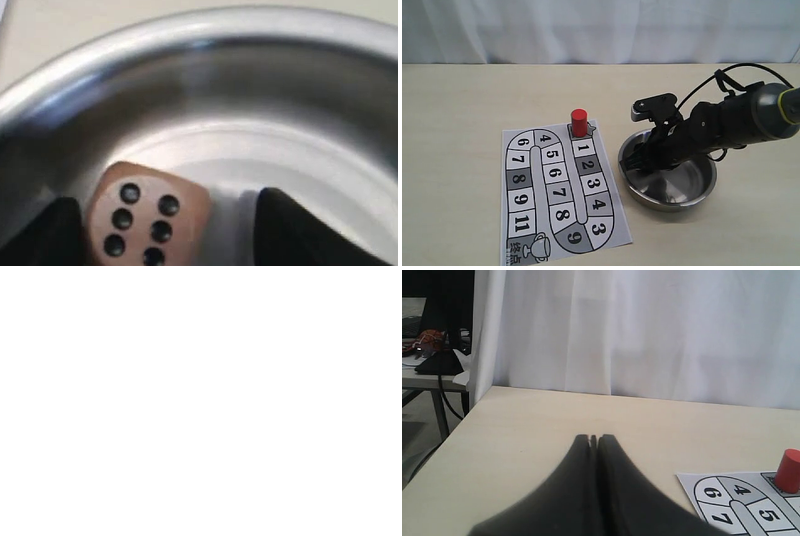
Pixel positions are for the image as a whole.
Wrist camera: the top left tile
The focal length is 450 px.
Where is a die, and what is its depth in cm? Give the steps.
Pixel: (146, 229)
Endpoints: (87, 213), (198, 245)
Apparent span = sqrt((198 - 87)**2 + (245 - 213)**2) = 116 px
Real span ~ 2.8 cm
Distance from the camera = focal length * real span / apparent span = 450 * 2.8 / 116 = 10.9 cm
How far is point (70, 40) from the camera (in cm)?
14.9
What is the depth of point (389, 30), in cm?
10.9
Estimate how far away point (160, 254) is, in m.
0.11
